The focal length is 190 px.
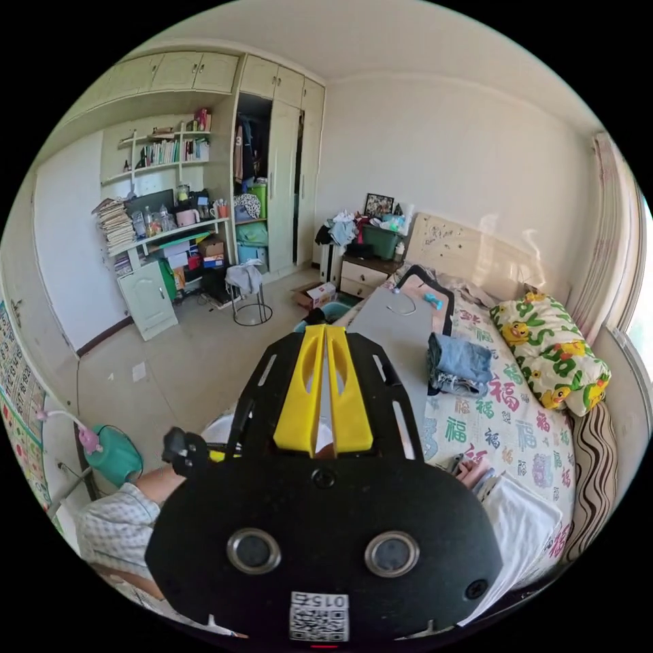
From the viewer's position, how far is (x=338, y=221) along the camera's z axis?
213.3cm

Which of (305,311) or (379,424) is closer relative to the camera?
(379,424)

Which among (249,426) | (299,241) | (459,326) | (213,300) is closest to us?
(249,426)

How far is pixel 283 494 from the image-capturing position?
0.04 m

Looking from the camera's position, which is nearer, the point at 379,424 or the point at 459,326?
the point at 379,424

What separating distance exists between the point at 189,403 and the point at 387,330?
61.73 inches

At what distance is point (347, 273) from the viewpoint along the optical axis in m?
2.34

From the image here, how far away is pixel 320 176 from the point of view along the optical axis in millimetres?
2494

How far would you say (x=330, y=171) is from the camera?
237.4 centimetres

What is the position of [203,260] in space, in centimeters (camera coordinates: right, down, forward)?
(-165.3, -92.5, 211.6)

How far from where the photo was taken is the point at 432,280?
5.853 feet

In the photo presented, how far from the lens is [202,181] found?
5.981ft

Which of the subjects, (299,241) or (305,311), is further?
(299,241)

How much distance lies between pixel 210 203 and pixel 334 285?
2020 millimetres

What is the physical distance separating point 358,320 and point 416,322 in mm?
435

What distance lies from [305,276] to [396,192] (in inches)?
75.37

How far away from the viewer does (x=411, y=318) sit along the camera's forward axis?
51.85 inches

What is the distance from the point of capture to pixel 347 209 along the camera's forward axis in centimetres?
257.6

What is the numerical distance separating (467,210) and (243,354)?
296.3cm

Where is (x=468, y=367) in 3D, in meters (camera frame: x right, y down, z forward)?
(0.646, 0.168, 0.739)

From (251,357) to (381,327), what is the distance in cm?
117.2

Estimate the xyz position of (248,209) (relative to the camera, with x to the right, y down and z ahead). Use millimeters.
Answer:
(-1021, -1557, 2043)

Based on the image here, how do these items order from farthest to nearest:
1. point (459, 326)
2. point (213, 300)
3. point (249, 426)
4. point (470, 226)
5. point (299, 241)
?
1. point (299, 241)
2. point (213, 300)
3. point (470, 226)
4. point (459, 326)
5. point (249, 426)
